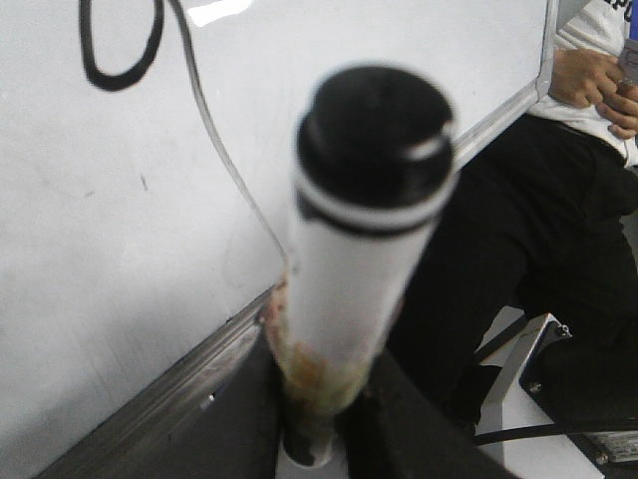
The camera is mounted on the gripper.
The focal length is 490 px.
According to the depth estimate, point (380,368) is 9 cm from the camera.
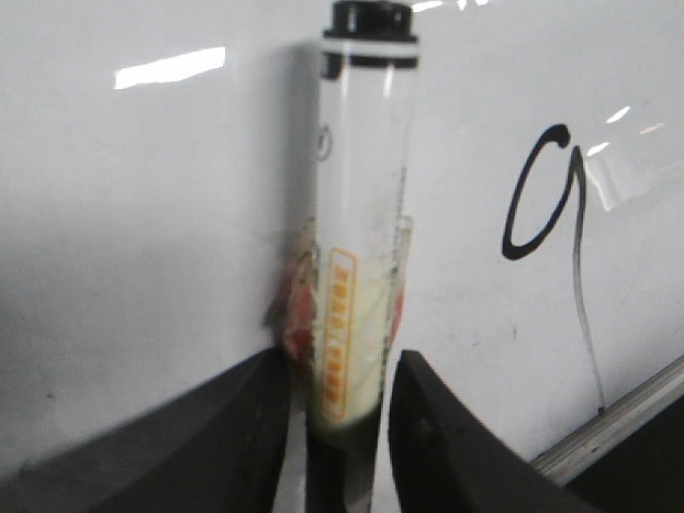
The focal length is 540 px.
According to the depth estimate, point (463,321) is 14 cm from the camera.
